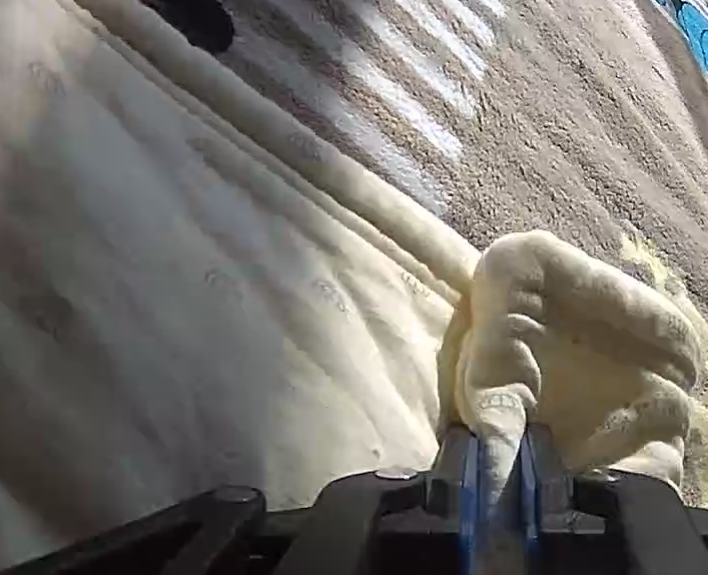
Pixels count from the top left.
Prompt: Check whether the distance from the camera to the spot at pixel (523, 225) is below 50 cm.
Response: yes

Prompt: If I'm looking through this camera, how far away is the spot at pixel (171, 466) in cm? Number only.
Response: 11.0

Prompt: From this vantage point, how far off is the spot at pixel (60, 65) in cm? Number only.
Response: 11.8

